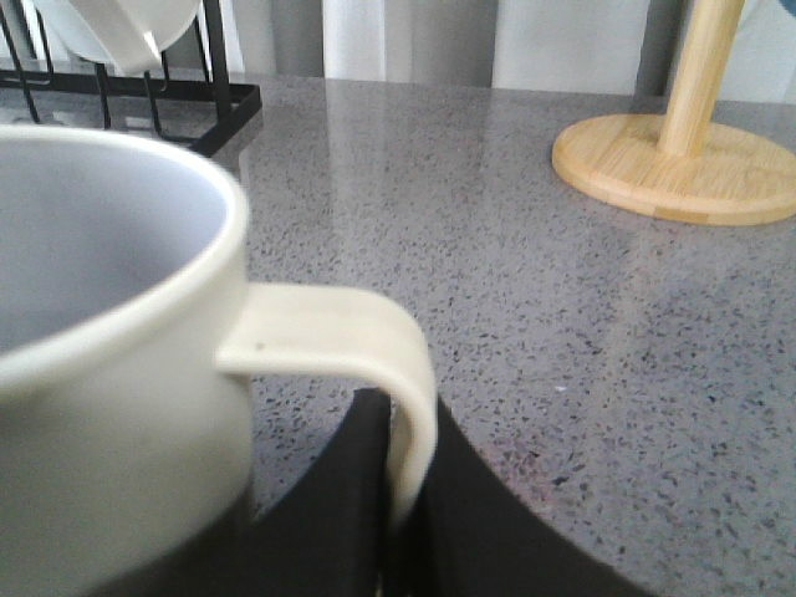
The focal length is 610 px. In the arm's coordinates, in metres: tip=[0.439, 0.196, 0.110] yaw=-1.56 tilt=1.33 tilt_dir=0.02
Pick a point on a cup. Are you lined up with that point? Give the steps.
Cup: pixel (137, 328)
Where the gripper would land if lowered straight down: (405, 450)
Error right in the image ≈ -0.025 m
Error up in the image ≈ -0.028 m (measured in the arm's xy plane; from this camera angle, the point appears above the landing spot)
Image right, in the arm's axes = (cos(yaw), sin(yaw)) = (cos(-1.56), sin(-1.56)) = (0.011, -1.000)
Image up, in the arm's axes = (-sin(yaw), cos(yaw)) = (1.000, 0.011)
Move = error right × image right + error up × image up = -0.025 × (0.011, -1.000) + (-0.028) × (1.000, 0.011) = (-0.028, 0.025) m
Target = tip + move = (0.439, 0.196) + (-0.028, 0.025) = (0.411, 0.221) m
Length of the move = √((-0.028)² + 0.025²) = 0.038 m
Lined up (within 0.02 m)? 0.038 ≥ 0.02, so no
